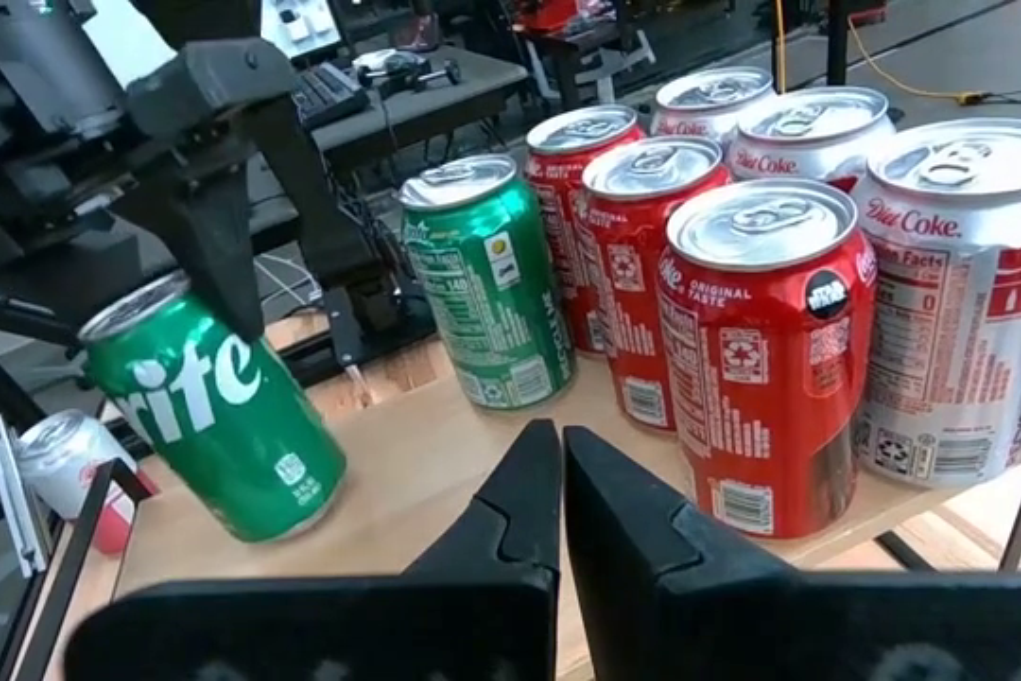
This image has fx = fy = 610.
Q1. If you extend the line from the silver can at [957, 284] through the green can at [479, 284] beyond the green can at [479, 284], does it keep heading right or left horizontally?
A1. Left

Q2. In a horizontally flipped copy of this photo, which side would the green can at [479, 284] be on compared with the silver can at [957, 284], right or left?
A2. Right

